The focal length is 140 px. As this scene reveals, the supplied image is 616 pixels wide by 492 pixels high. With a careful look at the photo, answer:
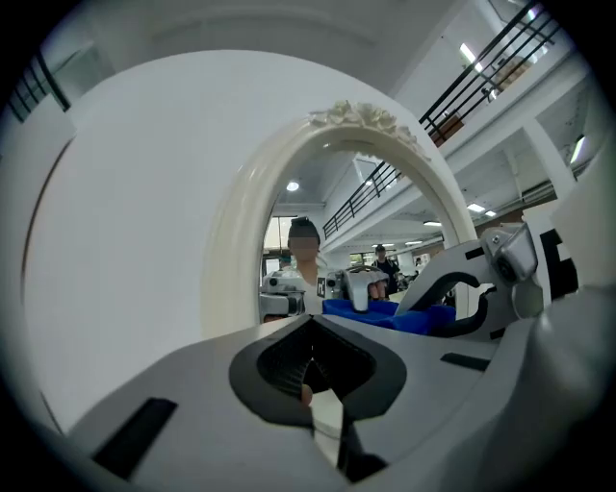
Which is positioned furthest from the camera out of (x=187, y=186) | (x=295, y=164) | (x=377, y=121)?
(x=377, y=121)

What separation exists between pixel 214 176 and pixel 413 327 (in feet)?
0.764

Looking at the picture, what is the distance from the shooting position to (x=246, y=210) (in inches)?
5.02

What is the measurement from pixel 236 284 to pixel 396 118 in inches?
15.75

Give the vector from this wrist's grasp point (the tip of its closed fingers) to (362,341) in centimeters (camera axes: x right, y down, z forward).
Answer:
(1.8, -0.5, -4.8)

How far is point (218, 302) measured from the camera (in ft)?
0.337

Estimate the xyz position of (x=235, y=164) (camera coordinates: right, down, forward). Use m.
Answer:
(-0.082, -0.087, 0.139)

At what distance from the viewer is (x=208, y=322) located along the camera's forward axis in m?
0.097

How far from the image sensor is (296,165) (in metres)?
0.179

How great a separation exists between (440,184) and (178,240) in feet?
1.560

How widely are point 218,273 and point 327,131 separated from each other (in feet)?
0.792

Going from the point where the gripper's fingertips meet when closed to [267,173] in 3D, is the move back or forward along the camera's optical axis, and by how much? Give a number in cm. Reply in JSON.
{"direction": "forward", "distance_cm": 3.3}

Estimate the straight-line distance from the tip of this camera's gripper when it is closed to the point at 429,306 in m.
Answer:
0.112

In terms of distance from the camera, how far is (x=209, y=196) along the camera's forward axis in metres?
0.124

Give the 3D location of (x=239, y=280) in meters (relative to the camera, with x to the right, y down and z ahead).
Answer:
(-0.058, 0.030, 0.111)

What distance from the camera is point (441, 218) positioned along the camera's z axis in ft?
0.959

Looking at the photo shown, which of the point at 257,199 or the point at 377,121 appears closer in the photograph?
the point at 257,199

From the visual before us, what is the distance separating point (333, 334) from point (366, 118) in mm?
338

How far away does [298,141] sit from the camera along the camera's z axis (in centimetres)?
16.7

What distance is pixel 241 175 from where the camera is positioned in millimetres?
136

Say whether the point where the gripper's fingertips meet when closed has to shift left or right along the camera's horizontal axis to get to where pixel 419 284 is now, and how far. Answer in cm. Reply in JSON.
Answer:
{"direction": "right", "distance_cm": 9.5}

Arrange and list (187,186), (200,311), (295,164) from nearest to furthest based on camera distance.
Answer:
(200,311)
(187,186)
(295,164)

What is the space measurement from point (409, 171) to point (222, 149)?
14.99 inches

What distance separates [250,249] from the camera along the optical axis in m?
0.121

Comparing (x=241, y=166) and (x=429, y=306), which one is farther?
(x=241, y=166)

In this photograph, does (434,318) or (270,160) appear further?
(270,160)

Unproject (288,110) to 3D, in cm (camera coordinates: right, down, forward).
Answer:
(-3.5, -21.8, 18.5)
